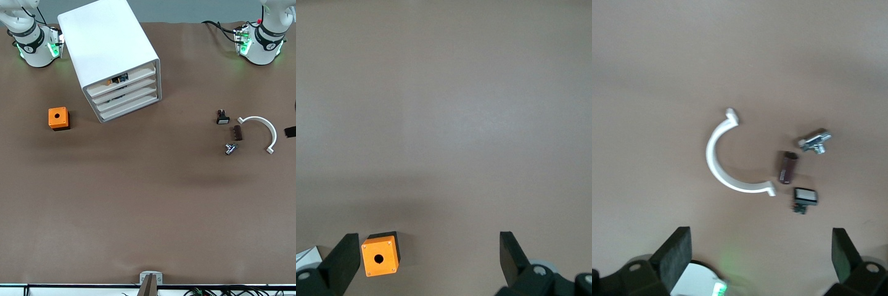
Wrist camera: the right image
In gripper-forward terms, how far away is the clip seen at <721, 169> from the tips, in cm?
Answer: 32.9
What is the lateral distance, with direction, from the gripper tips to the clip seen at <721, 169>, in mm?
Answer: 103 left
